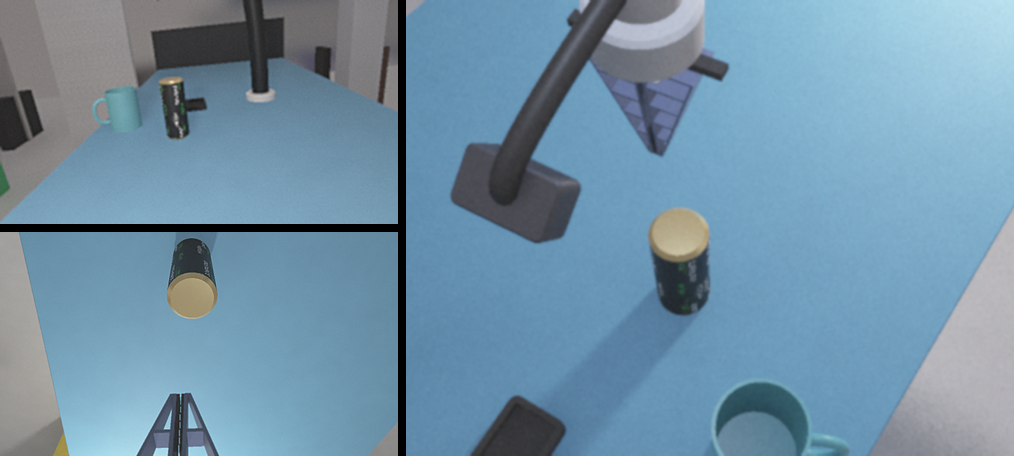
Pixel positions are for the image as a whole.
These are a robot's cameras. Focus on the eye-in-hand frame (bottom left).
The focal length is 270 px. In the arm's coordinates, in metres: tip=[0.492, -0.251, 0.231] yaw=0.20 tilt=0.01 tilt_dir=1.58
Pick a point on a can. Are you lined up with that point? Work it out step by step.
Can: pixel (191, 280)
Going straight down, the gripper lands at: (185, 272)
Error right in the image ≈ 0.006 m
Error up in the image ≈ -0.006 m
Image right, in the arm's axes = (cos(yaw), sin(yaw)) = (cos(0.20), sin(0.20)) = (0.980, 0.199)
Image up, in the arm's axes = (-sin(yaw), cos(yaw)) = (-0.199, 0.980)
Move = error right × image right + error up × image up = 0.006 × (0.980, 0.199) + (-0.006) × (-0.199, 0.980) = (0.007, -0.005) m
Goal = tip + move = (0.492, -0.251) + (0.007, -0.005) = (0.499, -0.256) m
Length of the move = √(0.007² + (-0.005)²) = 0.009 m
Lined up (within 0.02 m)? 0.009 < 0.02, so yes
